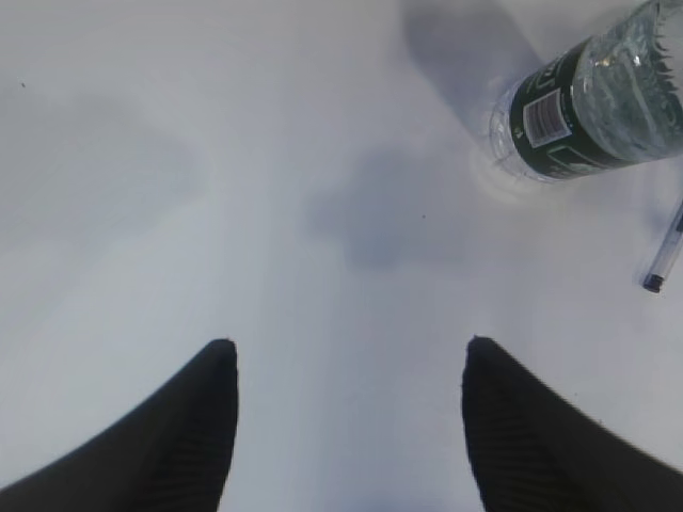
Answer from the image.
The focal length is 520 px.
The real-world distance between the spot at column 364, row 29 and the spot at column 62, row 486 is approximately 0.258 m.
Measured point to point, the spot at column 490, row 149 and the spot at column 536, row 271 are 0.073 m apart.
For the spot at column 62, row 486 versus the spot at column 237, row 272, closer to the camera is the spot at column 62, row 486.
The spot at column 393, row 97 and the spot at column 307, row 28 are 0.056 m apart.
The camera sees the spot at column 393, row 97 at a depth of 0.279 m.
